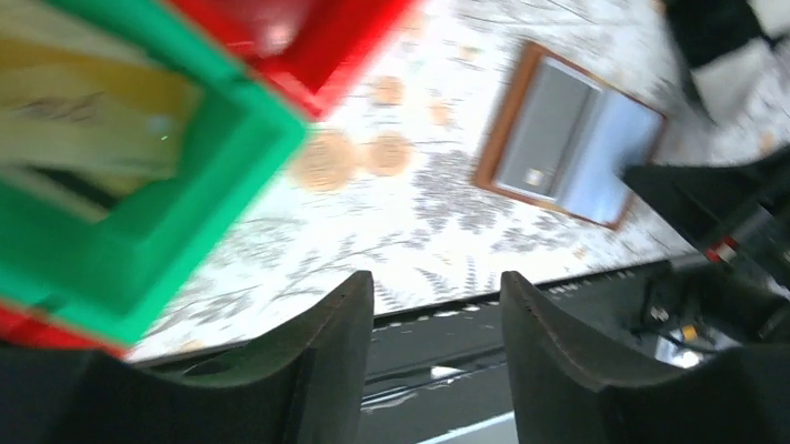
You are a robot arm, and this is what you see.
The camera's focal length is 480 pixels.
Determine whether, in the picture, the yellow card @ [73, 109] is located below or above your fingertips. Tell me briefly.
The yellow card @ [73, 109] appears above the fingertips in the picture.
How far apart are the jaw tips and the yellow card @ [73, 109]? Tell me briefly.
Straight-line range from the fingertips to the yellow card @ [73, 109]: 19.4 cm.
